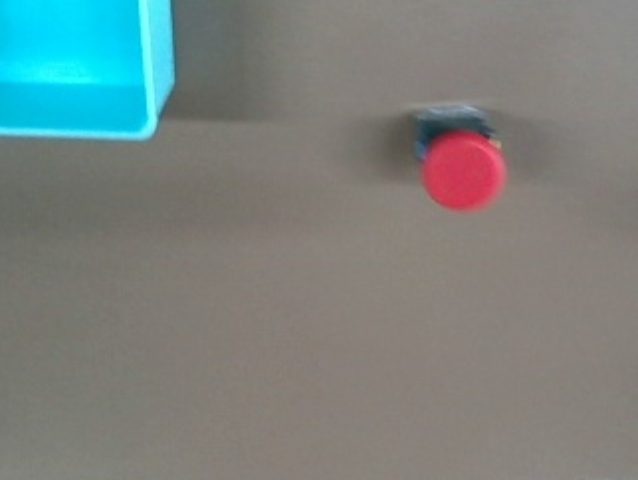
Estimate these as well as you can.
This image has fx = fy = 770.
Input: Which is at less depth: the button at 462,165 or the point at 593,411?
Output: the button at 462,165
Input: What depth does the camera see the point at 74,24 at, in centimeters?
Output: 41.4cm
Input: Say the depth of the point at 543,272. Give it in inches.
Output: 17.8in
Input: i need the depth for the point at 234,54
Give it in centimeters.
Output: 41.5cm
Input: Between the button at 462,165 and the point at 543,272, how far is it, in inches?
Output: 5.3in
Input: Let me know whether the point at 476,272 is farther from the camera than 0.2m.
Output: yes
